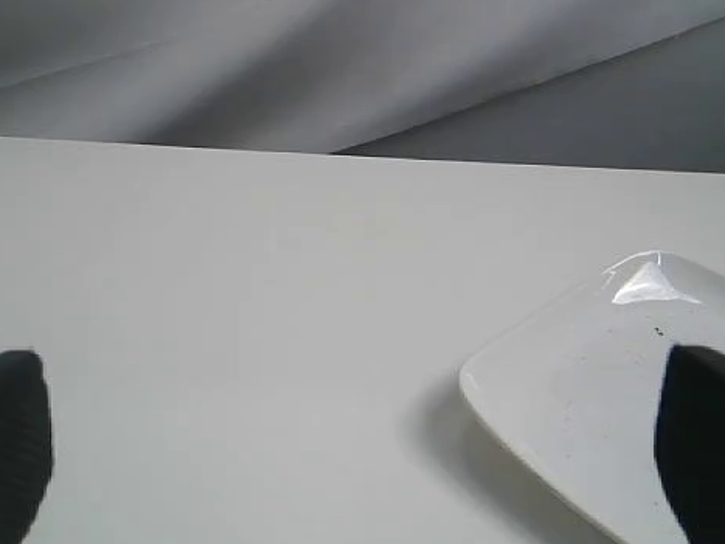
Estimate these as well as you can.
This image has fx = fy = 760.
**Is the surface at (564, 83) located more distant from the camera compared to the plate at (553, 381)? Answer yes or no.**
Yes

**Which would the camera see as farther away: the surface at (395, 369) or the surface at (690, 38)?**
The surface at (690, 38)

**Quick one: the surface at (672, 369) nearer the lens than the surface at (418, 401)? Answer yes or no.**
Yes

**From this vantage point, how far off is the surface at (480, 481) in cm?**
35.3 centimeters

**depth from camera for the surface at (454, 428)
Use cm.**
37.8 centimeters

